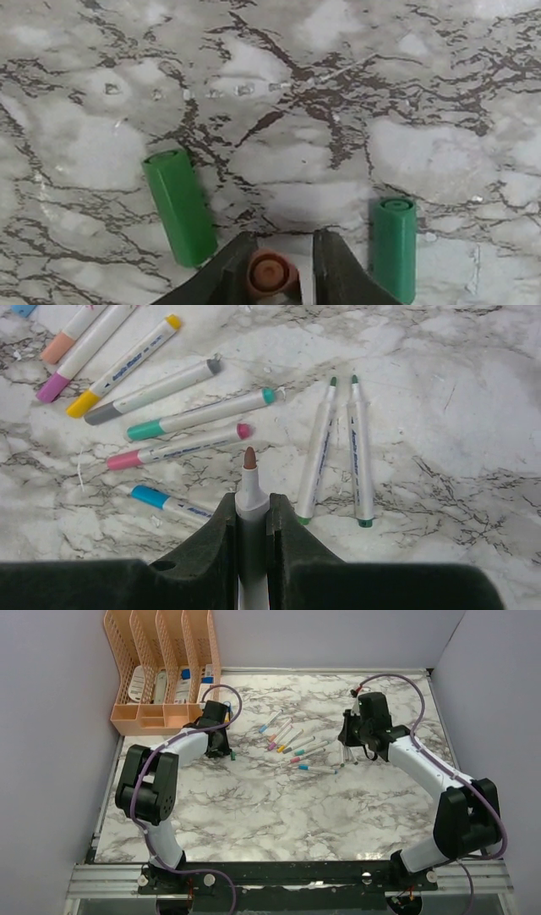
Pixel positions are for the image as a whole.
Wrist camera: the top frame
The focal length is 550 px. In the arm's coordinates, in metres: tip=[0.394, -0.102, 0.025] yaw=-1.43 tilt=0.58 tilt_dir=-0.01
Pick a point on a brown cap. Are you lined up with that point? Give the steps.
Brown cap: pixel (269, 277)
Where the gripper would land: (284, 243)
Gap right in the picture ≈ -0.005 m
Gap up in the picture ≈ 0.001 m
Picture right, in the arm's axes = (cos(yaw), sin(yaw)) = (cos(-1.43), sin(-1.43)) = (0.140, -0.990)
Picture up, in the arm's axes = (-sin(yaw), cos(yaw)) = (0.990, 0.140)
Move = gap right × picture right + gap up × picture up = -0.005 × (0.140, -0.990) + 0.001 × (0.990, 0.140) = (0.000, 0.005) m
New position = tip + move = (0.394, -0.102) + (0.000, 0.005) = (0.394, -0.097) m
Distance to move = √(0.000² + 0.005²) = 0.005 m
Lined up (within 0.02 m)? 0.005 < 0.02, so yes
